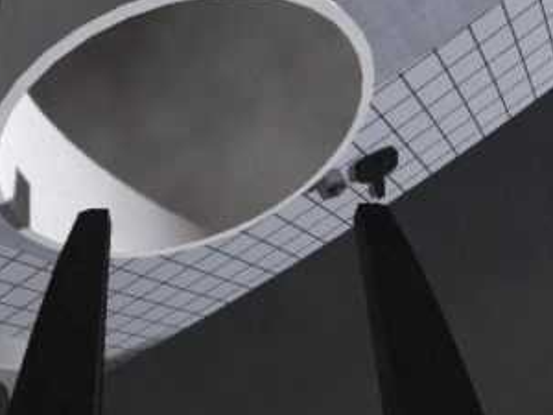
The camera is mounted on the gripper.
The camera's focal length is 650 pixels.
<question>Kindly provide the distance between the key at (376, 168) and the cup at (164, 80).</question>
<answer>Around 190 mm.</answer>
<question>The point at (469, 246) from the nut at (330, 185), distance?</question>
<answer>Roughly 319 mm.</answer>
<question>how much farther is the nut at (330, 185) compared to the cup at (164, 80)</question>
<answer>Close to 149 mm.</answer>
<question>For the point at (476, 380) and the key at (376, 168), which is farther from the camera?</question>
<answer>The point at (476, 380) is farther.</answer>
